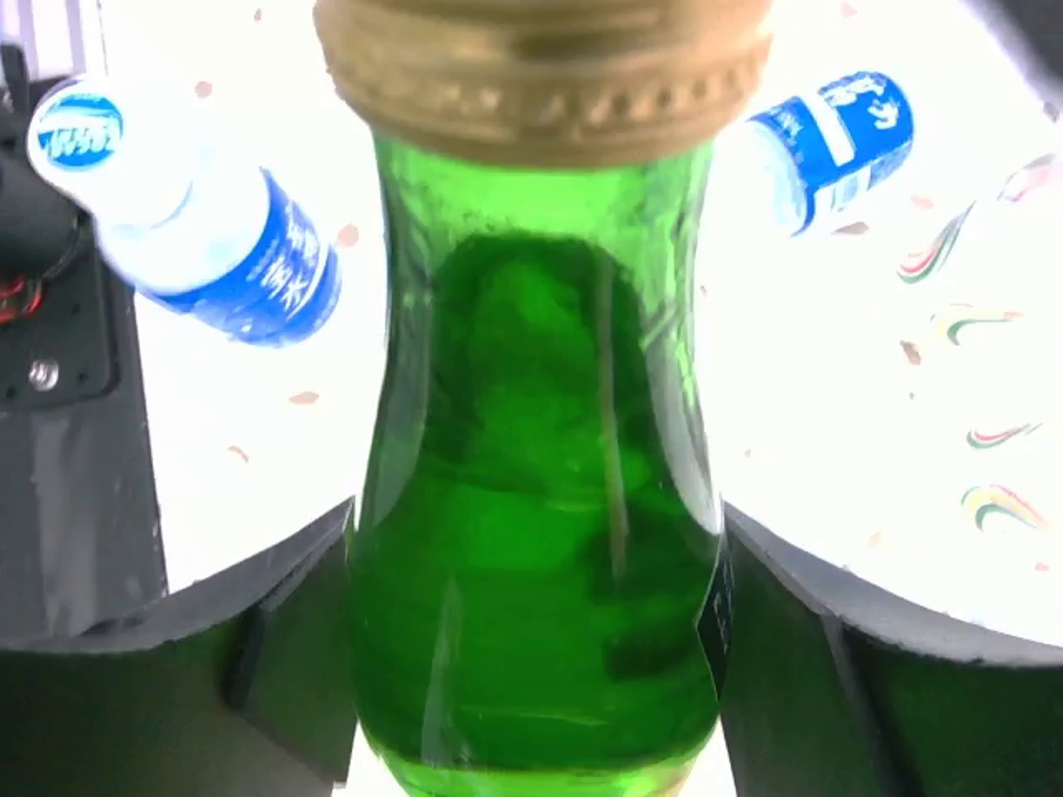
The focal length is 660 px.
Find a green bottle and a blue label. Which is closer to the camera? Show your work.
Green bottle: pixel (537, 538), depth ≈ 8.5 cm
Blue label: pixel (847, 133), depth ≈ 31.9 cm
Compare the depths: 8.5 < 31.9
Answer: green bottle
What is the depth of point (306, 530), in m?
0.11
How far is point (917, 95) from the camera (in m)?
0.38
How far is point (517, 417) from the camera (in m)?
0.08
